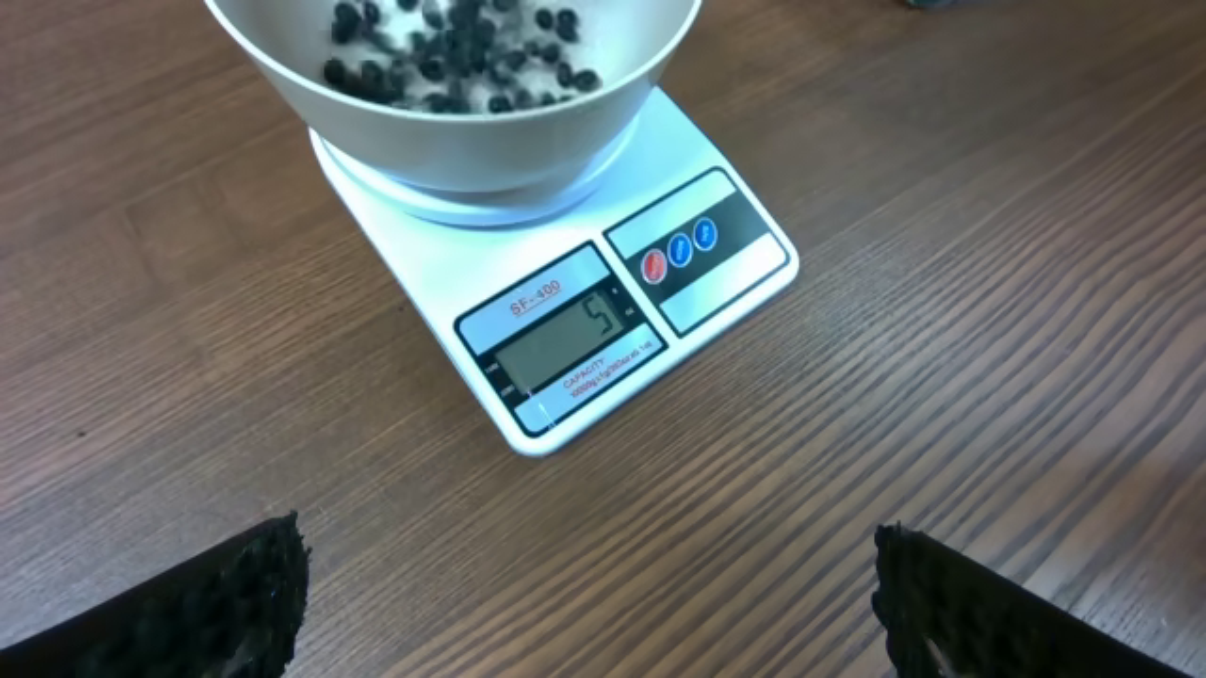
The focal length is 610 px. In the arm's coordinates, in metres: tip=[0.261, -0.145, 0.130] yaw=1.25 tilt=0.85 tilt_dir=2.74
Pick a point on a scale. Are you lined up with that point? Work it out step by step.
Scale: pixel (575, 279)
Spot straight below the gripper: (565, 578)
Gap right in the picture ≈ -0.001 m
Gap up in the picture ≈ 0.113 m
Picture right, in the arm's axes = (cos(yaw), sin(yaw)) = (cos(1.25), sin(1.25)) = (0.315, 0.949)
Picture up, in the arm's axes = (-sin(yaw), cos(yaw)) = (-0.949, 0.315)
Move = gap right × picture right + gap up × picture up = -0.001 × (0.315, 0.949) + 0.113 × (-0.949, 0.315) = (-0.108, 0.035) m
New position = tip + move = (0.261, -0.145) + (-0.108, 0.035) = (0.153, -0.110) m
Length of the move = √((-0.108)² + 0.035²) = 0.114 m
Lined up (within 0.02 m)? 0.114 ≥ 0.02, so no
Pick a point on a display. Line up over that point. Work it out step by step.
Display: pixel (554, 347)
Spot straight below the gripper: (565, 578)
Gap right in the picture ≈ -0.008 m
Gap up in the picture ≈ 0.084 m
Picture right, in the arm's axes = (cos(yaw), sin(yaw)) = (cos(1.25), sin(1.25)) = (0.315, 0.949)
Picture up, in the arm's axes = (-sin(yaw), cos(yaw)) = (-0.949, 0.315)
Move = gap right × picture right + gap up × picture up = -0.008 × (0.315, 0.949) + 0.084 × (-0.949, 0.315) = (-0.082, 0.019) m
New position = tip + move = (0.261, -0.145) + (-0.082, 0.019) = (0.179, -0.126) m
Length of the move = √((-0.082)² + 0.019²) = 0.084 m
Lined up before moving (within 0.02 m)? 0.084 ≥ 0.02, so no
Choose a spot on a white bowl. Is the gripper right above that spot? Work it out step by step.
White bowl: pixel (479, 153)
Spot straight below the gripper: (565, 578)
Gap right in the picture ≈ -0.033 m
Gap up in the picture ≈ 0.120 m
Picture right, in the arm's axes = (cos(yaw), sin(yaw)) = (cos(1.25), sin(1.25)) = (0.315, 0.949)
Picture up, in the arm's axes = (-sin(yaw), cos(yaw)) = (-0.949, 0.315)
Move = gap right × picture right + gap up × picture up = -0.033 × (0.315, 0.949) + 0.120 × (-0.949, 0.315) = (-0.124, 0.006) m
New position = tip + move = (0.261, -0.145) + (-0.124, 0.006) = (0.137, -0.139) m
Length of the move = √((-0.124)² + 0.006²) = 0.124 m
Lined up (within 0.02 m)? 0.124 ≥ 0.02, so no
